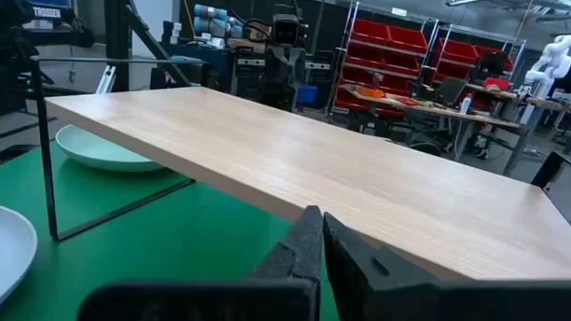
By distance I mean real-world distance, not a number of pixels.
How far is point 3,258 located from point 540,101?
360.5 cm

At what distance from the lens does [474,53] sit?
11.905 feet

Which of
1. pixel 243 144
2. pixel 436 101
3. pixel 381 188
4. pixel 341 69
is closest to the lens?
pixel 381 188

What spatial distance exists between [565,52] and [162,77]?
3446 millimetres

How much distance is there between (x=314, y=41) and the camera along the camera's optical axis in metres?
3.691

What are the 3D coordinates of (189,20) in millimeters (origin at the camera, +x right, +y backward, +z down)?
(-776, -2467, -1139)

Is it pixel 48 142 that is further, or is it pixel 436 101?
pixel 436 101

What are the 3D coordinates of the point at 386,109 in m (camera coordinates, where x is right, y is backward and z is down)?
(0.992, -2.966, -0.497)

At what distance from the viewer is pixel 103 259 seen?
28.3 centimetres

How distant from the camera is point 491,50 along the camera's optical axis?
3.651m

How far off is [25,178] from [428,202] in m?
0.465

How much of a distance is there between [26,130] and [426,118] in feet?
12.013

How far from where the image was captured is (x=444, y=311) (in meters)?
0.036

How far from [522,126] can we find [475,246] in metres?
3.595

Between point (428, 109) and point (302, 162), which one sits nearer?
point (302, 162)

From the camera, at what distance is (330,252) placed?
8.8cm

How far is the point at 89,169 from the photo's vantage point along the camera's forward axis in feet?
1.436

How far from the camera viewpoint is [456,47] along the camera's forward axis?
3628mm

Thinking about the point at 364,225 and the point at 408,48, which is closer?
the point at 364,225

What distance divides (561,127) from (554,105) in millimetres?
802

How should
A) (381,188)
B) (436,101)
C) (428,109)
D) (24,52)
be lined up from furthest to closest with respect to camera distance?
1. (436,101)
2. (428,109)
3. (24,52)
4. (381,188)

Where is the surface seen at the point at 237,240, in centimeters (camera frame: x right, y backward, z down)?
(-5.5, -34.8, 9.2)

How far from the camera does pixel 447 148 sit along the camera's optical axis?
3640mm
